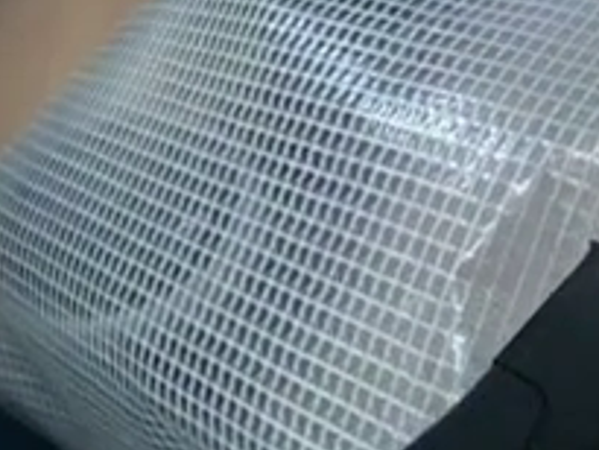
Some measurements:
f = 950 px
Measure the spot at <80, 27> to the spot at <597, 407>, straight line. [inches] -> 10.7
The spot at <577, 404> is how far from the camera? [inches] -> 2.6
What's the distance to the spot at <544, 404> from the camera position? [inches] -> 2.6
With the spot at <474, 445> as zero, what's the depth of the spot at <65, 24>? [inches] -> 10.0
How much distance separates the camera from the spot at <80, 27>? [inches] -> 12.3
Can you tell how far the spot at <597, 407> is from the camera? [inches] -> 2.5
What's the length of the vector from the spot at <577, 404> to the spot at <474, 445>? [inches] -> 0.3
